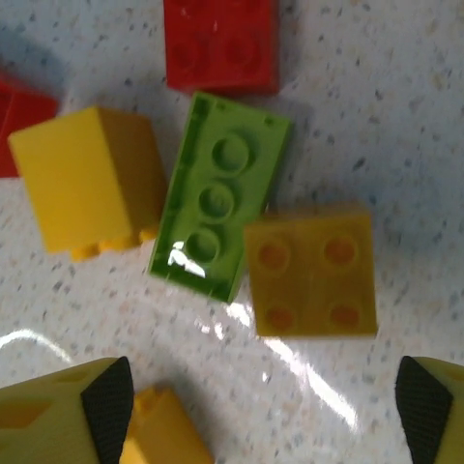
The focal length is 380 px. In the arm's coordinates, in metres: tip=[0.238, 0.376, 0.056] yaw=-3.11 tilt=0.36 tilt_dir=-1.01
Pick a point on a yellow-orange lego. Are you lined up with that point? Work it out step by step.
Yellow-orange lego: pixel (88, 163)
Spot straight below the gripper: (287, 311)
Error right in the image ≈ -0.054 m
Error up in the image ≈ 0.054 m
Image right, in the arm's axes = (cos(yaw), sin(yaw)) = (cos(-3.11), sin(-3.11)) = (-1.000, -0.032)
Image up, in the arm's axes = (-sin(yaw), cos(yaw)) = (0.032, -1.000)
Move = error right * image right + error up * image up = -0.054 * (-1.000, -0.032) + 0.054 * (0.032, -1.000) = (0.056, -0.052) m
Target = tip + move = (0.238, 0.376) + (0.056, -0.052) = (0.294, 0.324) m
Length of the move = sqrt(0.056^2 + (-0.052)^2) = 0.076 m
Lined up (within 0.02 m)? 0.076 >= 0.02, so no
